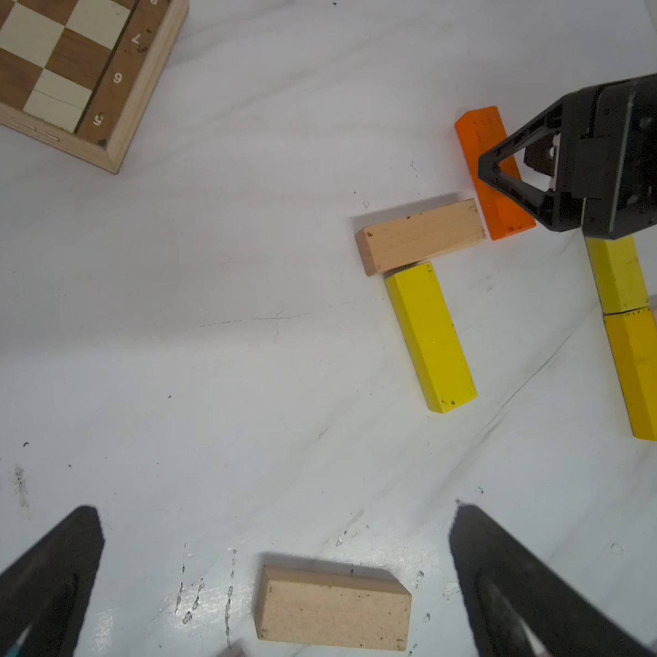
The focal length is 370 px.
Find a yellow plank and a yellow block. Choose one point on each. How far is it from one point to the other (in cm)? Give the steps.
Yellow plank: at (613, 254), depth ≈ 27.8 cm
Yellow block: at (416, 295), depth ≈ 23.9 cm
Offset in the image plane ≈ 16.7 cm
Depth offset = 27.8 - 23.9 = 3.9 cm
Straight-line distance = √(offset in the image plane² + depth offset²) = √(16.7² + 3.9²) = 17.1 cm
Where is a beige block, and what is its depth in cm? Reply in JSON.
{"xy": [313, 607], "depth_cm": 20.4}
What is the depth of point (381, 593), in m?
0.213
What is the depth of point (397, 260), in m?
0.240
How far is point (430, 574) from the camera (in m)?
0.235
